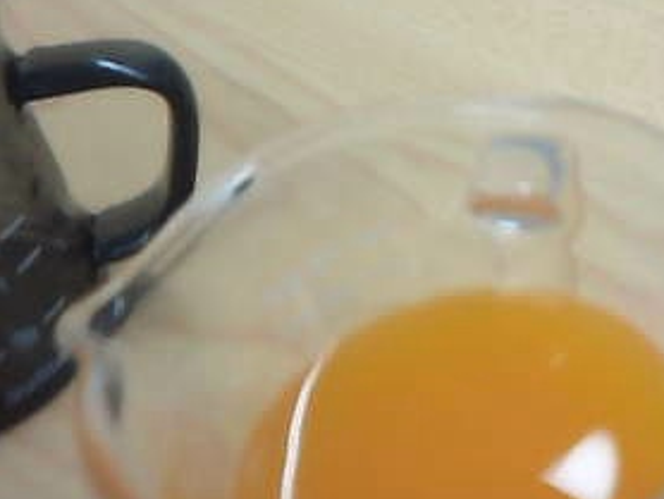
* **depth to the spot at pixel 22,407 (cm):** 18.1
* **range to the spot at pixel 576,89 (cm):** 21.5
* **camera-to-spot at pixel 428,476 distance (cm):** 10.3
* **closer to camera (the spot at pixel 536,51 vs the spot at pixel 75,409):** spot at pixel 75,409
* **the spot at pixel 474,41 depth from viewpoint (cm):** 23.4
